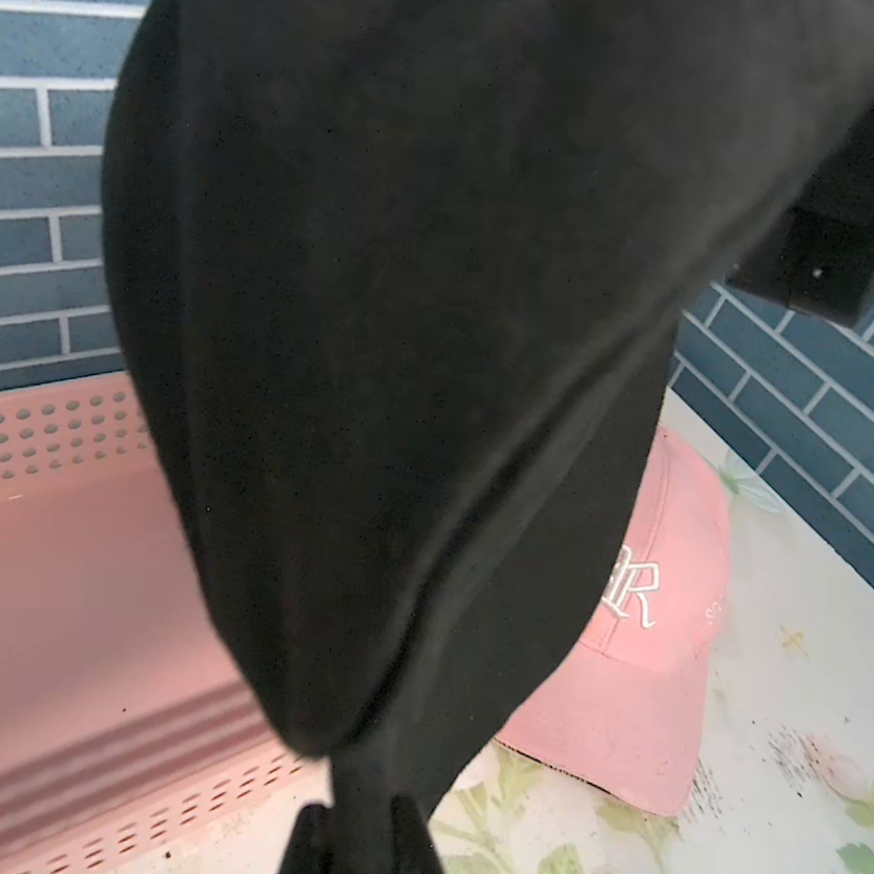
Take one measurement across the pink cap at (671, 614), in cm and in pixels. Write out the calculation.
Real span ≈ 18.9 cm
Edges: (585, 780), (727, 509)
Apparent span = sqrt((727 - 585)^2 + (780 - 509)^2) = 306 px
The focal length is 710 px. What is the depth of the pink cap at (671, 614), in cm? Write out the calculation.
Distance = focal length * real span / apparent span = 710 * 18.9 / 306 = 43.9 cm
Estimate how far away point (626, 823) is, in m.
0.413
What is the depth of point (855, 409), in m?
0.617
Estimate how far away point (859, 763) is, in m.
0.475
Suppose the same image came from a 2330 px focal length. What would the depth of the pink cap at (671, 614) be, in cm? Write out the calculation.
Distance = focal length * real span / apparent span = 2330 * 18.9 / 306 = 143.9 cm
